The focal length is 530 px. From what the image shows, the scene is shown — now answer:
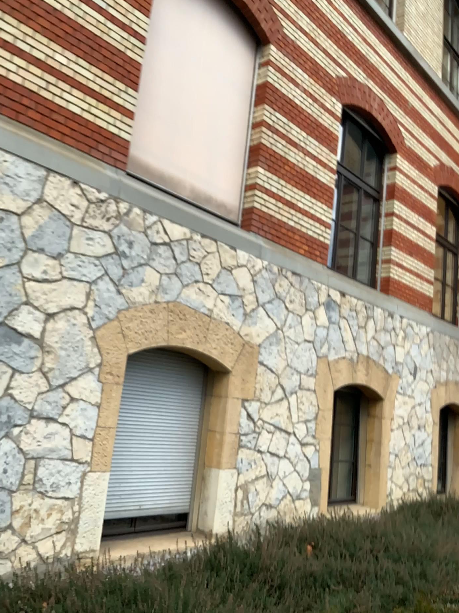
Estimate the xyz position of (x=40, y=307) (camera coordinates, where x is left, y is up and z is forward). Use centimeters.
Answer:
(141, 0, 395)

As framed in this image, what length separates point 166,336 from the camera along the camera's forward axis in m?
4.81

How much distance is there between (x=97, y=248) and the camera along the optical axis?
438cm

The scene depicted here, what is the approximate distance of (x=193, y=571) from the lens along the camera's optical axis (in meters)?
3.11

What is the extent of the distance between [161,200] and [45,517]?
112 inches

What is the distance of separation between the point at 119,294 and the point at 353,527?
9.13ft

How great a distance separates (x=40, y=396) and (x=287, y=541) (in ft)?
6.84

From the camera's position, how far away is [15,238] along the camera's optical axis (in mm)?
3878

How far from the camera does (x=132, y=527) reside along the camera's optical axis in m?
4.95

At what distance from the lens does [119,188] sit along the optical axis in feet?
15.1

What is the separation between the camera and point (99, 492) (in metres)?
4.33

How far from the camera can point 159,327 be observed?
188 inches

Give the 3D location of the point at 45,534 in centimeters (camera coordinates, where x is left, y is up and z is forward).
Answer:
(135, -167, 390)

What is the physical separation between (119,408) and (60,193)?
1952 mm

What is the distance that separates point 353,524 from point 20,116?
4.29 m

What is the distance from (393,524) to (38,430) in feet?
10.1

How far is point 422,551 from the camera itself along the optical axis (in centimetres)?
400

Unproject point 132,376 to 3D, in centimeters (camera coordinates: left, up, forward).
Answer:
(90, -64, 487)
